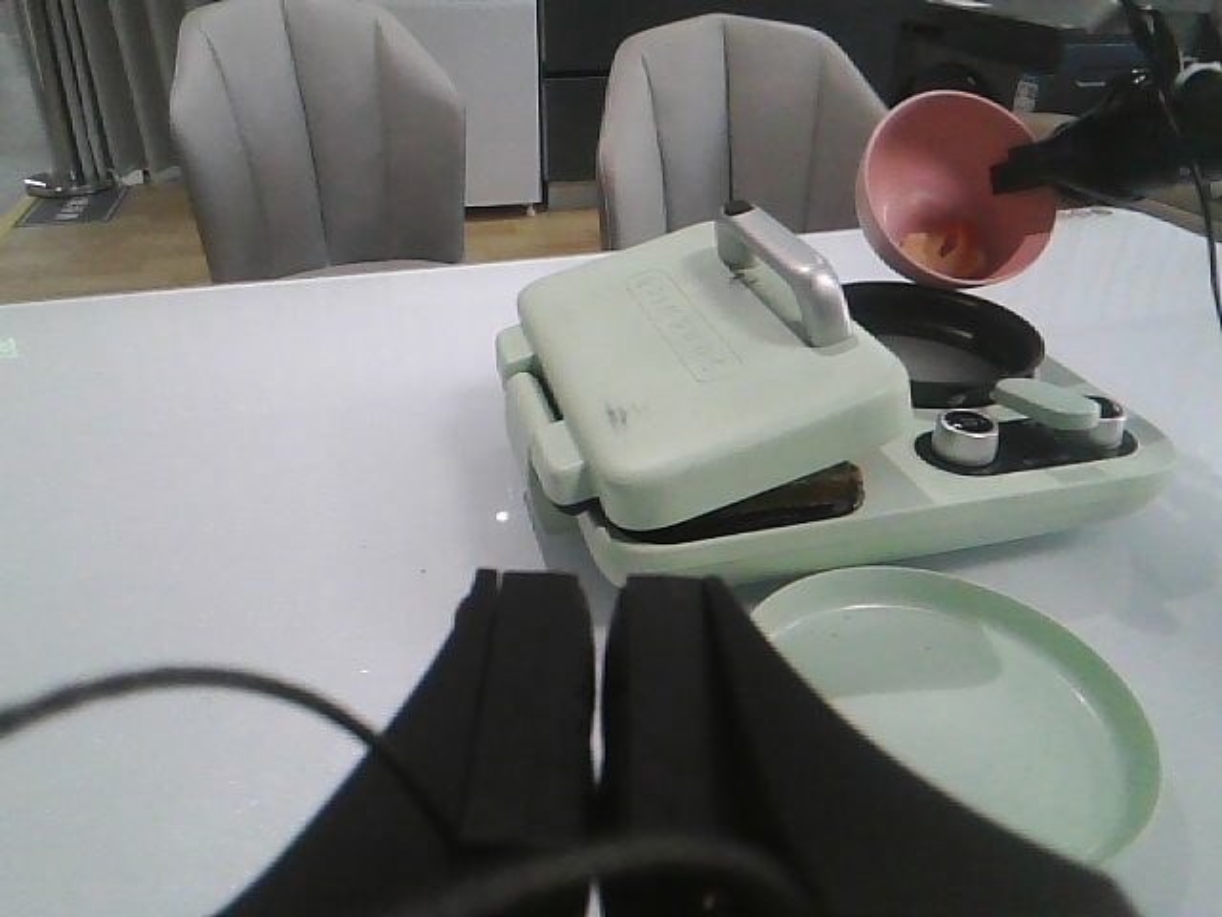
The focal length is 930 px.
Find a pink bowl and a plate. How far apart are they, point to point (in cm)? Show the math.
Pink bowl: at (923, 176), depth ≈ 62.8 cm
Plate: at (965, 682), depth ≈ 45.0 cm
Offset across the image ≈ 28.9 cm
Depth offset = 62.8 - 45.0 = 17.8 cm
Total distance = √(offset across the image² + depth offset²) = √(28.9² + 17.8²) = 33.9 cm
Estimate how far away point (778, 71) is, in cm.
143.6
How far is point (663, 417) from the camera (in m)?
0.464
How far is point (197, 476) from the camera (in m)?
0.607
